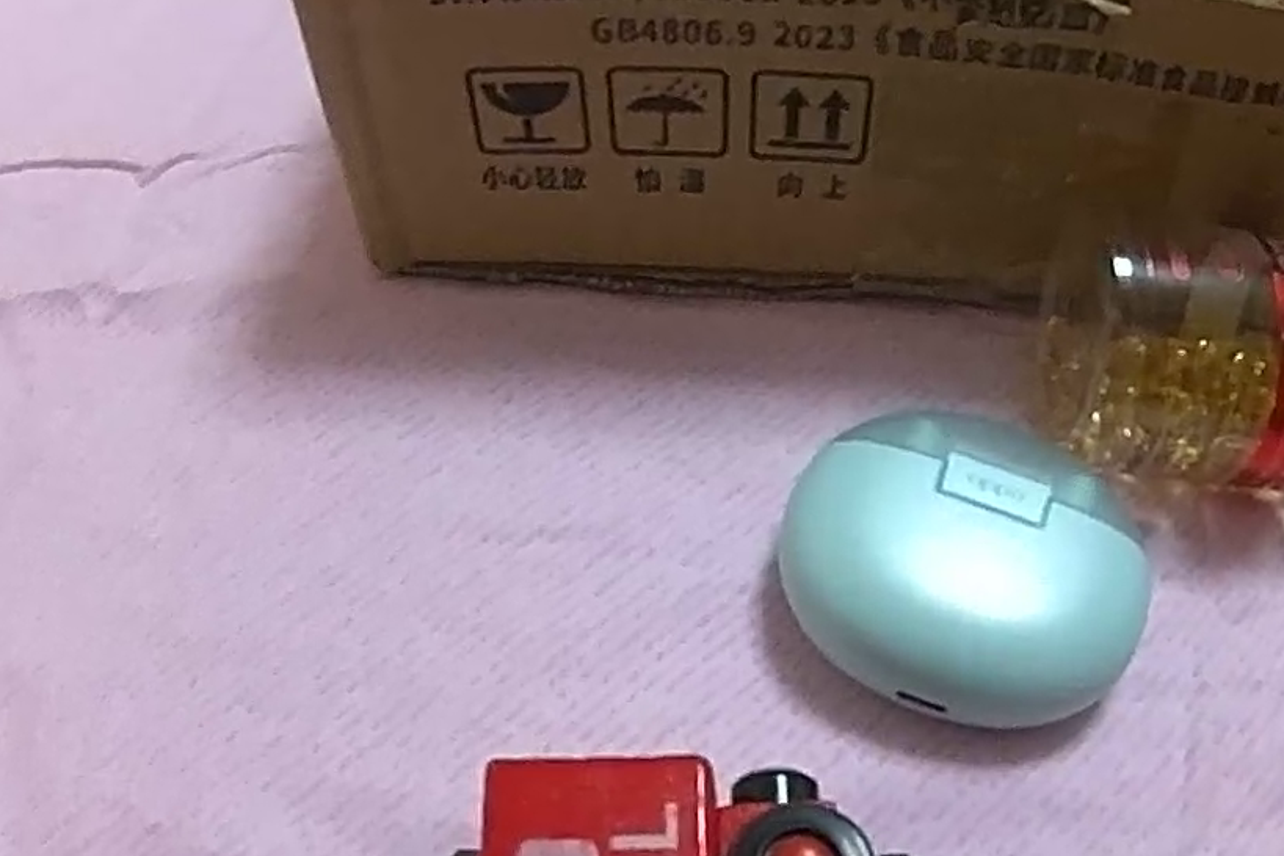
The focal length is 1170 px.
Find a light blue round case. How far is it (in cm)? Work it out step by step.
Pixel: (964, 571)
Opposite edges: (796, 484), (1133, 652)
Span in pixels = √((1133 - 796)² + (652 - 484)²) = 377 px
Actual span ≈ 5.8 cm
Distance = focal length × actual span / span in pixels = 1170 × 5.8 / 377 = 18.0 cm
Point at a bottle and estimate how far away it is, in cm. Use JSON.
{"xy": [1244, 366], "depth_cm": 17.2}
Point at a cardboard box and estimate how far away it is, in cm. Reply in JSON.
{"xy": [624, 110], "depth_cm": 18.7}
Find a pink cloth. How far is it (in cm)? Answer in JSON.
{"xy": [41, 549], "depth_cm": 19.5}
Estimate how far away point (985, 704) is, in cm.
16.8
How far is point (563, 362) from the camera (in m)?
0.216
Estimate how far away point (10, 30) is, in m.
0.287
